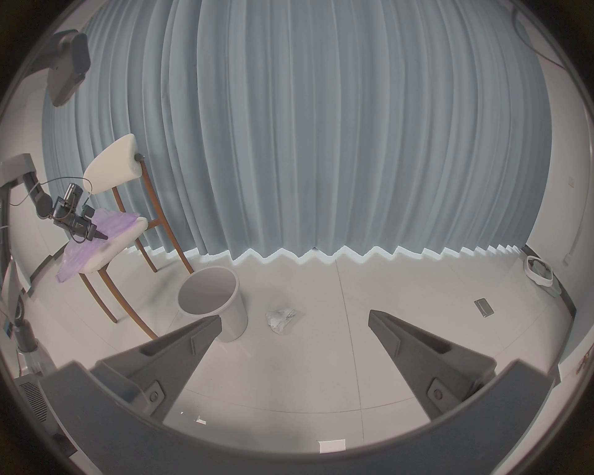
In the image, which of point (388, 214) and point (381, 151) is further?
point (388, 214)

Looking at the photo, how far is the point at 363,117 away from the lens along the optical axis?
0.589 metres

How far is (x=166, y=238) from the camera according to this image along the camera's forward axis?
0.947 metres

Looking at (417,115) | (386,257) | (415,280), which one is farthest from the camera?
(386,257)

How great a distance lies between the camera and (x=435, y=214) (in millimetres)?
753

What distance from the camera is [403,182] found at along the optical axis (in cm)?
70.8

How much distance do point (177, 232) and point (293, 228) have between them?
0.770 meters

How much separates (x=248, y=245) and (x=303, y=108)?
817 millimetres

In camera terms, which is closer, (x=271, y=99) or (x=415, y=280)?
(x=271, y=99)

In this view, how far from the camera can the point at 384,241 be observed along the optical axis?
0.923 metres

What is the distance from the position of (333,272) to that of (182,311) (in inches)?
28.15

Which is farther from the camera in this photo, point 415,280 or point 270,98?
point 415,280

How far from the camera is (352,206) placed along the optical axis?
2.741ft

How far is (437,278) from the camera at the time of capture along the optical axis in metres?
0.733

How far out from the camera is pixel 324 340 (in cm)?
54.9

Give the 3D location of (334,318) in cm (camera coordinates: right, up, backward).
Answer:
(16.1, -33.9, -62.5)

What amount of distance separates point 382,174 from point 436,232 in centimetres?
58.4

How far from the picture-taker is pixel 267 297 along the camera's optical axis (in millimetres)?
735

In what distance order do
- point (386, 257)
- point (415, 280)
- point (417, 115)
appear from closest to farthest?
point (417, 115) → point (415, 280) → point (386, 257)

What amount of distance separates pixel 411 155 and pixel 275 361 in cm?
106.5

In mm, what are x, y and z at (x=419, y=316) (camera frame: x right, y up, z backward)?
(558, -353, -573)

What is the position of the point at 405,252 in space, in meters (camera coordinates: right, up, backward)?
(0.734, -0.095, -0.957)

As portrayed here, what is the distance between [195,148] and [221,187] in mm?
250
